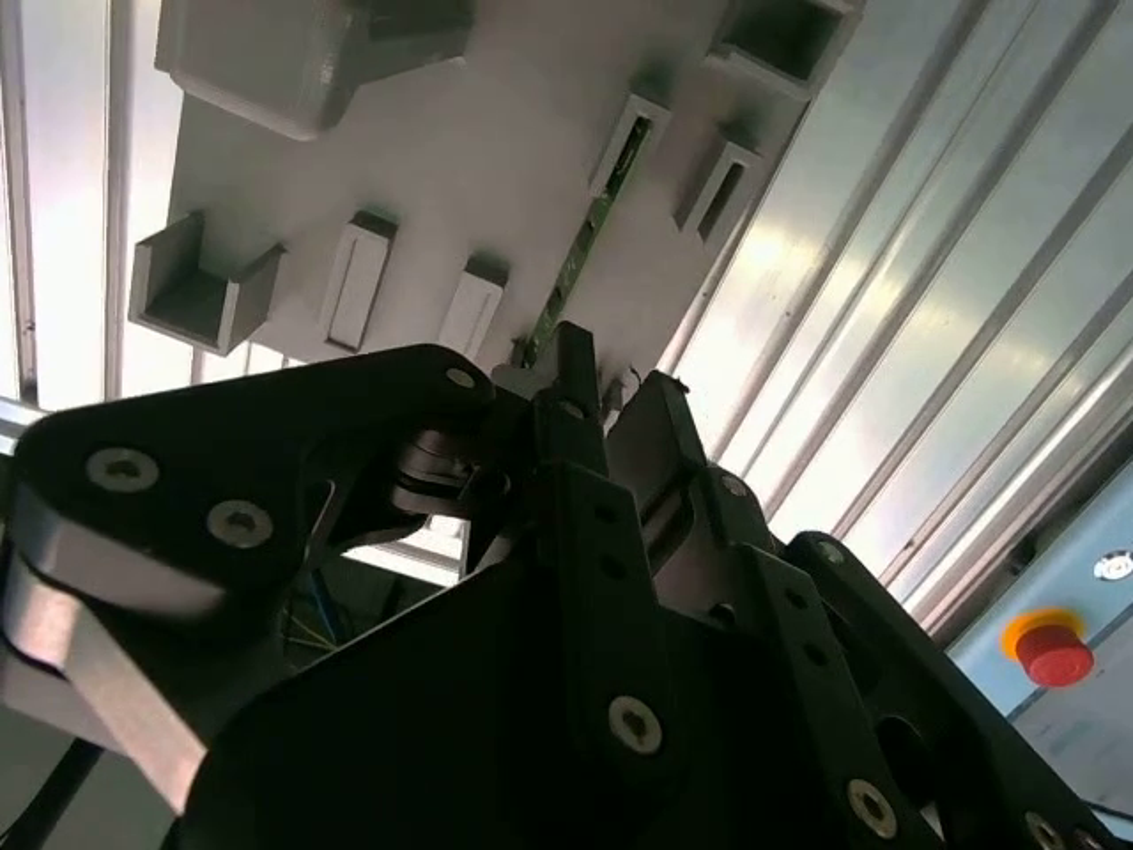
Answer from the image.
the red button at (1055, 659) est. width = 0.027m
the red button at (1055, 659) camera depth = 0.319m
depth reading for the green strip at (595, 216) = 0.267m
